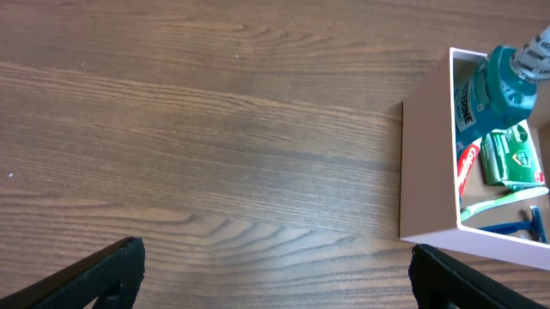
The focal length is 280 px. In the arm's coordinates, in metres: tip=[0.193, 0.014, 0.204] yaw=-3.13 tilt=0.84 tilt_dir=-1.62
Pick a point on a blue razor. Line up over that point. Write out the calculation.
Blue razor: pixel (534, 226)
Going straight down, the gripper lands at: (261, 262)
Gap right in the image ≈ 0.315 m
Gap up in the image ≈ 0.041 m
Image right, in the arm's axes = (cos(yaw), sin(yaw)) = (cos(-3.13), sin(-3.13)) = (-1.000, -0.012)
Image up, in the arm's axes = (-sin(yaw), cos(yaw)) = (0.012, -1.000)
Move = gap right * image right + gap up * image up = 0.315 * (-1.000, -0.012) + 0.041 * (0.012, -1.000) = (-0.315, -0.045) m
New position = tip + move = (0.193, 0.014) + (-0.315, -0.045) = (-0.122, -0.031) m
Length of the move = sqrt((-0.315)^2 + (-0.045)^2) = 0.318 m
Lined up before moving (within 0.02 m)? 0.318 >= 0.02, so no
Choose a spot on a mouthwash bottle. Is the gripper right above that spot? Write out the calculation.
Mouthwash bottle: pixel (495, 98)
Going straight down, the gripper lands at: (261, 262)
Gap right in the image ≈ 0.193 m
Gap up in the image ≈ 0.130 m
Image right, in the arm's axes = (cos(yaw), sin(yaw)) = (cos(-3.13), sin(-3.13)) = (-1.000, -0.012)
Image up, in the arm's axes = (-sin(yaw), cos(yaw)) = (0.012, -1.000)
Move = gap right * image right + gap up * image up = 0.193 * (-1.000, -0.012) + 0.130 * (0.012, -1.000) = (-0.191, -0.132) m
New position = tip + move = (0.193, 0.014) + (-0.191, -0.132) = (0.002, -0.118) m
Length of the move = sqrt((-0.191)^2 + (-0.132)^2) = 0.232 m
Lined up (within 0.02 m)? 0.232 >= 0.02, so no
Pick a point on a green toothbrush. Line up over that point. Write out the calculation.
Green toothbrush: pixel (534, 192)
Going straight down, the gripper lands at: (261, 262)
Gap right in the image ≈ 0.329 m
Gap up in the image ≈ 0.081 m
Image right, in the arm's axes = (cos(yaw), sin(yaw)) = (cos(-3.13), sin(-3.13)) = (-1.000, -0.012)
Image up, in the arm's axes = (-sin(yaw), cos(yaw)) = (0.012, -1.000)
Move = gap right * image right + gap up * image up = 0.329 * (-1.000, -0.012) + 0.081 * (0.012, -1.000) = (-0.328, -0.085) m
New position = tip + move = (0.193, 0.014) + (-0.328, -0.085) = (-0.135, -0.071) m
Length of the move = sqrt((-0.328)^2 + (-0.085)^2) = 0.339 m
Lined up before moving (within 0.02 m)? 0.339 >= 0.02, so no
